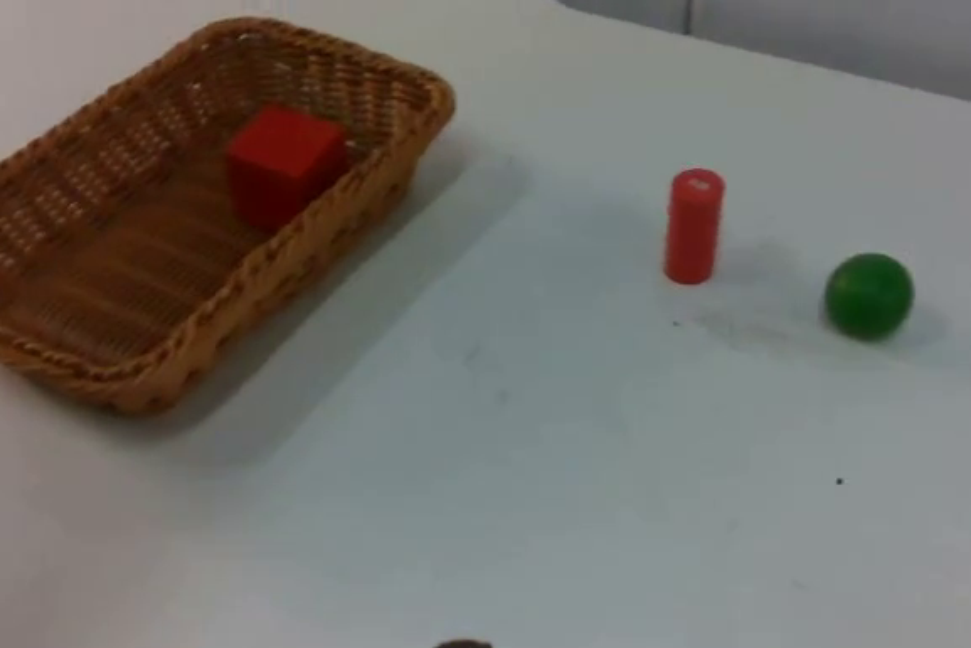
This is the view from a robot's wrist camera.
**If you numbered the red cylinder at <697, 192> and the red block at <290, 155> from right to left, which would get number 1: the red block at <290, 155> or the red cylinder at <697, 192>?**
the red cylinder

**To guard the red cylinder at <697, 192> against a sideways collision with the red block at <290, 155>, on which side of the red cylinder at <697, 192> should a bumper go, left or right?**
left

